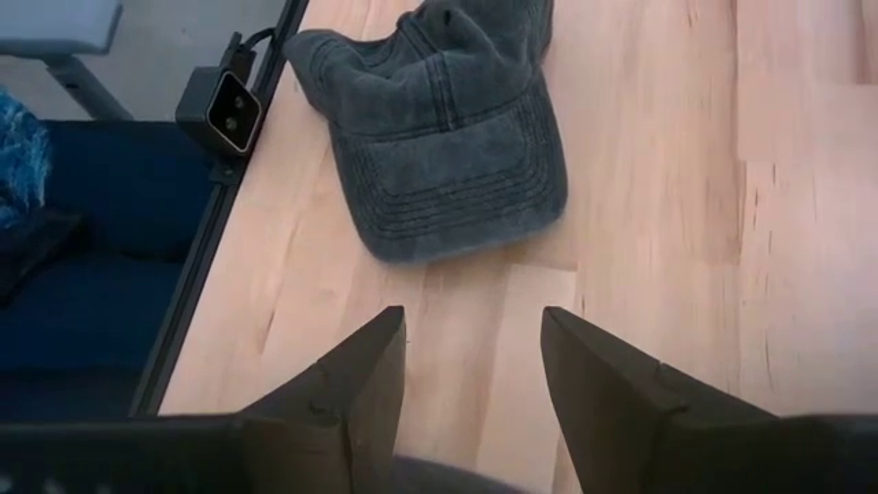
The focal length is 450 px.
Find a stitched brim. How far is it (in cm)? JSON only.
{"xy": [456, 191], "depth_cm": 25.3}
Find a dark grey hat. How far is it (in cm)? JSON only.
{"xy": [428, 95], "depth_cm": 25.5}
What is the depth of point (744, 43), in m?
0.311
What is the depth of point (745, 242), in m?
0.265
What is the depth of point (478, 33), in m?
0.265
